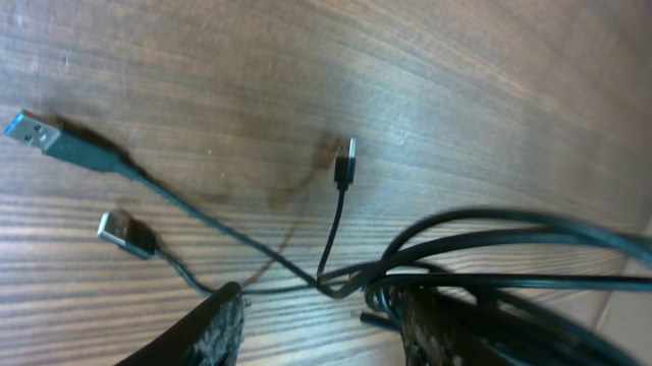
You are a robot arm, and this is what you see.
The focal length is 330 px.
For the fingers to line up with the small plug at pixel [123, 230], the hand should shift 10.1 cm left.
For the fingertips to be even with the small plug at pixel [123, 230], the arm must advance 6.7 cm.
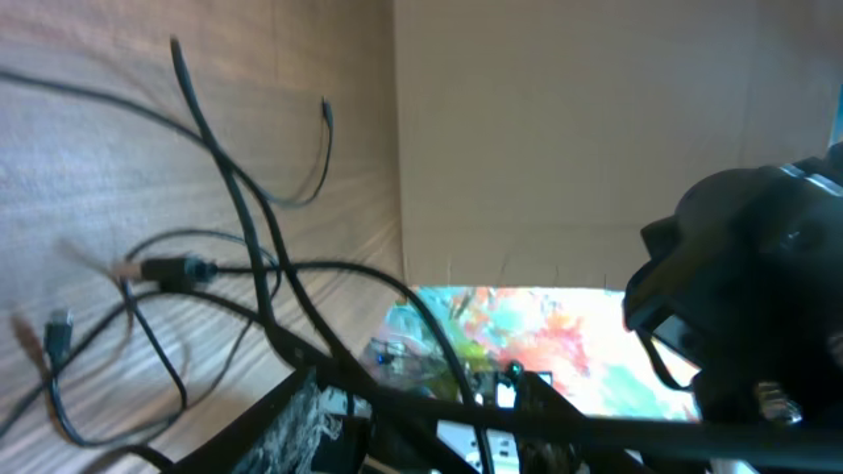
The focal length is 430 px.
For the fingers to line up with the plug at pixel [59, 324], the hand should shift 19.2 cm left.
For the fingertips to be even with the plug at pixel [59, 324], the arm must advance 11.0 cm.
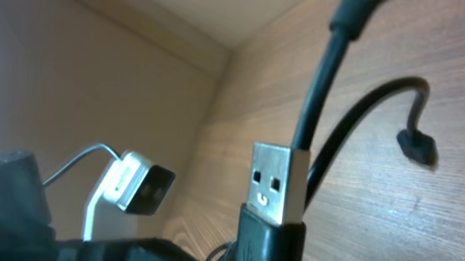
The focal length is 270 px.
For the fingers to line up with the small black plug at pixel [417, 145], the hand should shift 14.9 cm right.
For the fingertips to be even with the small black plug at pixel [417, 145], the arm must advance 16.2 cm.
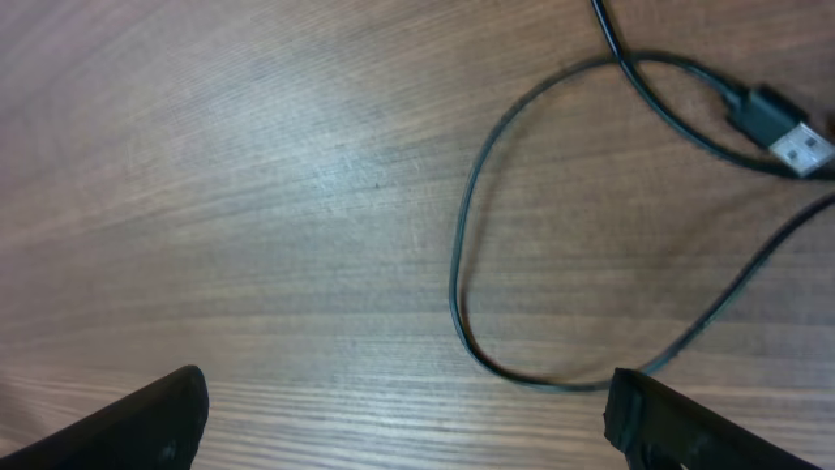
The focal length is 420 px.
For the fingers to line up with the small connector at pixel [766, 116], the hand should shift 11.1 cm right.
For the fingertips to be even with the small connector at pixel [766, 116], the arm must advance 6.5 cm.
